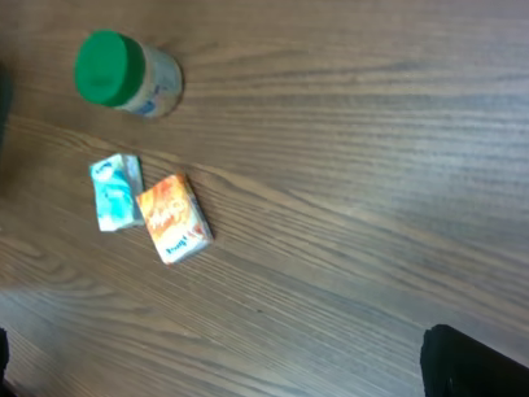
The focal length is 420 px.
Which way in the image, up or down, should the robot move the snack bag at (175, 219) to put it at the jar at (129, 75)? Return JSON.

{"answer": "up"}

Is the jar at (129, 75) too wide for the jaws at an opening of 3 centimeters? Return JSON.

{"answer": true}

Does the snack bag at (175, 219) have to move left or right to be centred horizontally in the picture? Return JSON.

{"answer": "right"}

